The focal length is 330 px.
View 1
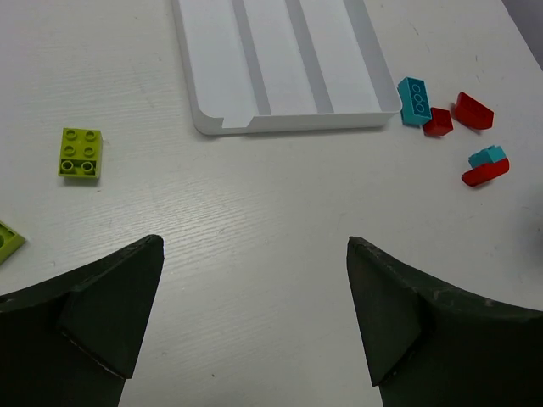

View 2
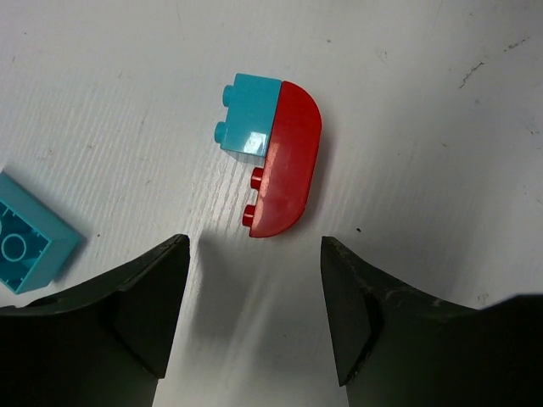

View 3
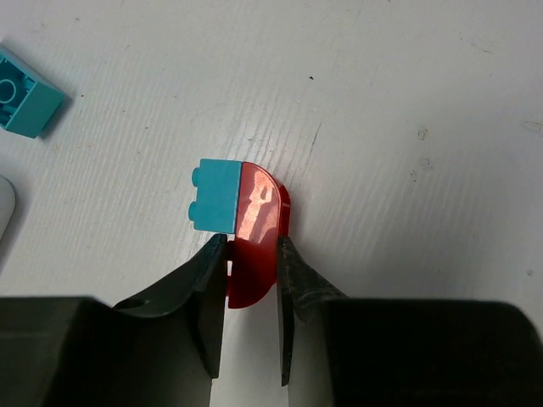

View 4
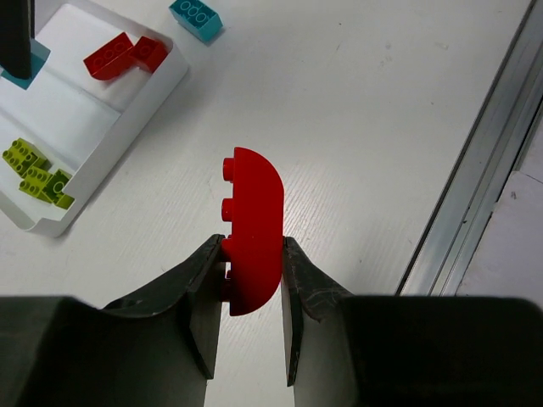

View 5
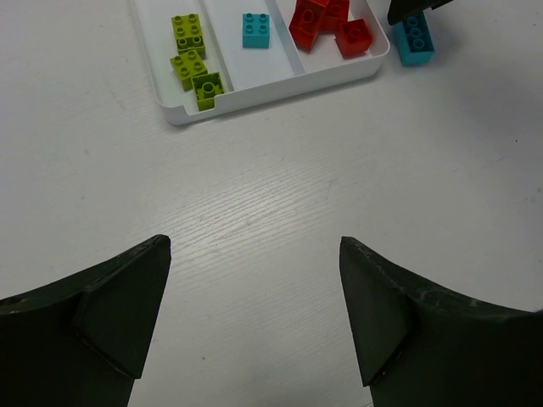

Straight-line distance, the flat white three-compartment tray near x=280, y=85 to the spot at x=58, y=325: 33.2 cm.
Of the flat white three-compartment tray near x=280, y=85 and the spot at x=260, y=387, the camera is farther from the flat white three-compartment tray near x=280, y=85.
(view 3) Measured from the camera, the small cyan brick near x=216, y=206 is 14.4 cm away.
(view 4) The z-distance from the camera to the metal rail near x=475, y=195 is 29.0 cm.
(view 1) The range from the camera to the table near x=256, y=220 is 35.6 cm.
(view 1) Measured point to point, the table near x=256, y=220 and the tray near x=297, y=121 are 12.6 cm apart.
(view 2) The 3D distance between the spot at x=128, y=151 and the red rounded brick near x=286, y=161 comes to 9.0 cm.
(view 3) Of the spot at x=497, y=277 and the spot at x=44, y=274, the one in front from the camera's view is the spot at x=497, y=277.
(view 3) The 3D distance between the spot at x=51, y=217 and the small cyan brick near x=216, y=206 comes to 11.4 cm.
